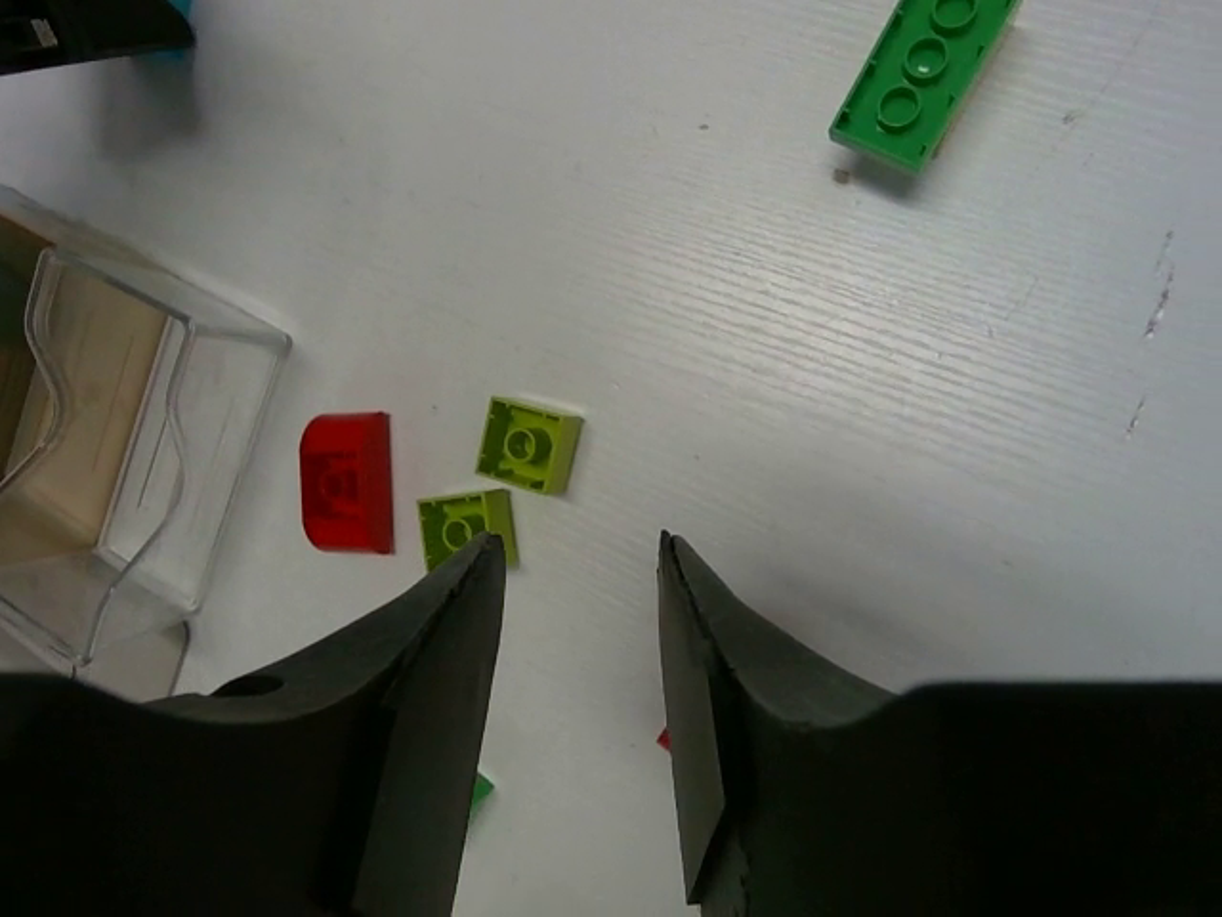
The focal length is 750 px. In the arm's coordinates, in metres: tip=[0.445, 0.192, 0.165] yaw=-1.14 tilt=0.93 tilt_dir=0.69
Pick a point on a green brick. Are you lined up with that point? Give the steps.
Green brick: pixel (936, 46)
Going straight down, the gripper lands at: (719, 514)
Error right in the picture ~ 0.074 m
Error up in the picture ~ 0.149 m
Picture right, in the arm's axes = (cos(yaw), sin(yaw)) = (cos(-1.14), sin(-1.14)) = (0.418, -0.909)
Picture up, in the arm's axes = (-sin(yaw), cos(yaw)) = (0.909, 0.418)
Move = error right * picture right + error up * picture up = 0.074 * (0.418, -0.909) + 0.149 * (0.909, 0.418) = (0.166, -0.005) m
New position = tip + move = (0.445, 0.192) + (0.166, -0.005) = (0.611, 0.187) m
Length of the move = sqrt(0.166**2 + (-0.005)**2) = 0.166 m
Lined up (within 0.02 m)? 0.166 >= 0.02, so no
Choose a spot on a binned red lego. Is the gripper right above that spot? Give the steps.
Binned red lego: pixel (346, 447)
Going straight down, the gripper lands at: (719, 514)
Error right in the picture ~ -0.154 m
Error up in the picture ~ 0.024 m
Picture right, in the arm's axes = (cos(yaw), sin(yaw)) = (cos(-1.14), sin(-1.14)) = (0.418, -0.909)
Picture up, in the arm's axes = (-sin(yaw), cos(yaw)) = (0.909, 0.418)
Move = error right * picture right + error up * picture up = -0.154 * (0.418, -0.909) + 0.024 * (0.909, 0.418) = (-0.043, 0.150) m
New position = tip + move = (0.445, 0.192) + (-0.043, 0.150) = (0.402, 0.342) m
Length of the move = sqrt((-0.043)**2 + 0.150**2) = 0.156 m
Lined up (within 0.02 m)? 0.156 >= 0.02, so no
